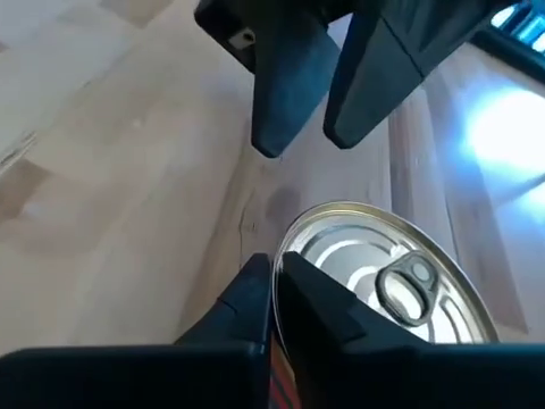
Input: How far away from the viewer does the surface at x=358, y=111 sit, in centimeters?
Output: 10.9 cm
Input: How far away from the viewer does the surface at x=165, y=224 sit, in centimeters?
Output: 15.1 cm
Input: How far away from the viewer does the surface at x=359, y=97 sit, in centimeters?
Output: 10.8 cm
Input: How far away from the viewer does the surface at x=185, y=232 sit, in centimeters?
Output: 15.3 cm
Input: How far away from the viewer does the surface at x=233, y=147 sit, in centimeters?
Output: 19.5 cm
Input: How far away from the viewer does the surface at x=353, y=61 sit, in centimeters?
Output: 10.7 cm
